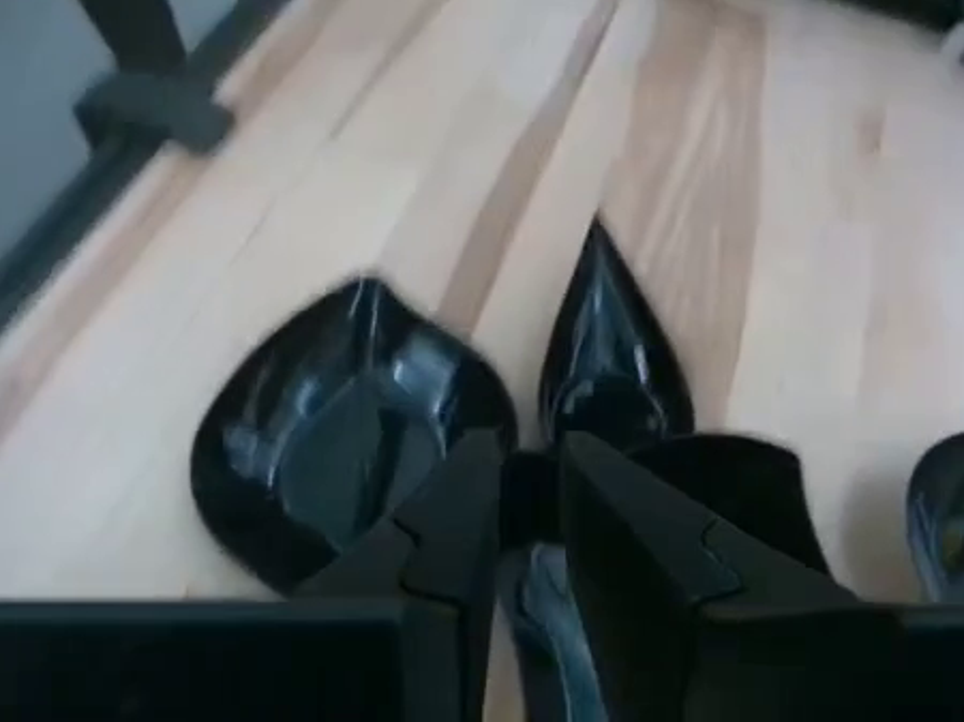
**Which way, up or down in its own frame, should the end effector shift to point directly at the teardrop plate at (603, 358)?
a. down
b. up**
a

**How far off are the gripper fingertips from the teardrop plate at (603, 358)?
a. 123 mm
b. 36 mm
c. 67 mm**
a

